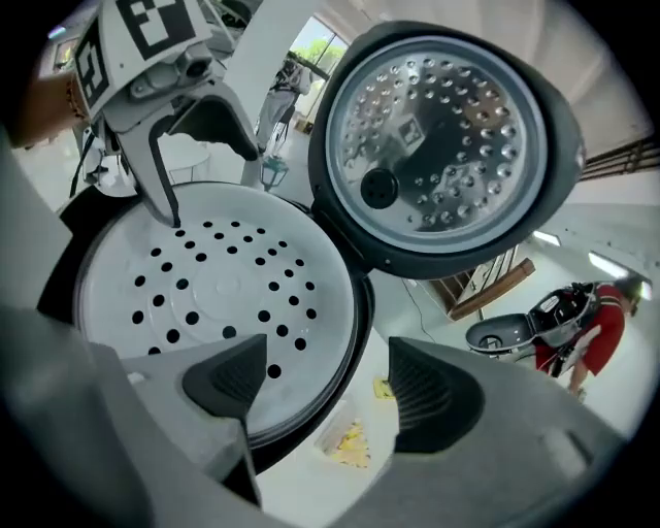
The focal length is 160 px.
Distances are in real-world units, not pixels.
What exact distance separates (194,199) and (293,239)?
12.2 cm

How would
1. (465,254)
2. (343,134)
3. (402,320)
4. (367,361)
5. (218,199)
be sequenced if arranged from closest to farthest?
1. (465,254)
2. (218,199)
3. (343,134)
4. (367,361)
5. (402,320)

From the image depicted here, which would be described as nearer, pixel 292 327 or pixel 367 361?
pixel 292 327

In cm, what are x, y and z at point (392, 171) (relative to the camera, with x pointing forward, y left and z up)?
(14.9, -7.2, 9.6)

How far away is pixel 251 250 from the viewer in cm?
14.1

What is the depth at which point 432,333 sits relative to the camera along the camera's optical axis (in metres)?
1.494

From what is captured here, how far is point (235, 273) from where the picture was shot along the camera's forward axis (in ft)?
0.412

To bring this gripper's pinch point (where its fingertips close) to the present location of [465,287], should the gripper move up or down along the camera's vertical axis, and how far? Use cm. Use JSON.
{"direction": "down", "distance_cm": 35.9}

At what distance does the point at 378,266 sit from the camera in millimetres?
183

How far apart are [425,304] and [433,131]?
2.021 m

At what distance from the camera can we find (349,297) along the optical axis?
0.494 feet

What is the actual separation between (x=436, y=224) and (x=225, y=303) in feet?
0.676

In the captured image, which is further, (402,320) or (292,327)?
(402,320)

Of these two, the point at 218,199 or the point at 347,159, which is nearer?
the point at 218,199

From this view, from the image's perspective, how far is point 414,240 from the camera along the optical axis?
0.500 ft

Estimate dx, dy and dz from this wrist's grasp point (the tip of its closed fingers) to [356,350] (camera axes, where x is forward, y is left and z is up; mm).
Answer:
(32, -36, -35)

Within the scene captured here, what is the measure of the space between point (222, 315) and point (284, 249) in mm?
82

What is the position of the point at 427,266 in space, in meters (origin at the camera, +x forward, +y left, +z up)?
(0.141, -0.102, -0.006)

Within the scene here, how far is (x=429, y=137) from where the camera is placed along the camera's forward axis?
0.109m

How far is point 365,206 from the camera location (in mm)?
184

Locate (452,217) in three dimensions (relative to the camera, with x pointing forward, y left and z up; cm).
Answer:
(12.1, -11.9, 4.1)

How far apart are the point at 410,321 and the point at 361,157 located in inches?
67.63

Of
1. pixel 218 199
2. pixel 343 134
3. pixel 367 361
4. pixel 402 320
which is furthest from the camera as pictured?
pixel 402 320

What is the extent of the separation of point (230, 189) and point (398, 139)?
0.180 m

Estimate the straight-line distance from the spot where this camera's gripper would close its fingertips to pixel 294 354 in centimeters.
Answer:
2.8

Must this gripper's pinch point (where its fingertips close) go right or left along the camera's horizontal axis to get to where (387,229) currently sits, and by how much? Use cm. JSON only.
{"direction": "right", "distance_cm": 7.8}

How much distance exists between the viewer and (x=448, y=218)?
124mm
